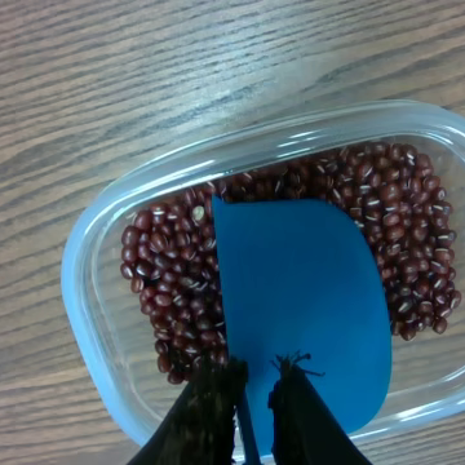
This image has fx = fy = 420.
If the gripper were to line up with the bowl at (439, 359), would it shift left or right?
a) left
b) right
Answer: b
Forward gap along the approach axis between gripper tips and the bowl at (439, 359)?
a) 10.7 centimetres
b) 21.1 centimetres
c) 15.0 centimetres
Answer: a
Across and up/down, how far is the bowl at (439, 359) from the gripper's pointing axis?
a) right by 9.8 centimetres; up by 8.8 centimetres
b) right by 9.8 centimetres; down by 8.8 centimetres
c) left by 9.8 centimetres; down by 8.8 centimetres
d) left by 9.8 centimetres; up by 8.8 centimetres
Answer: b
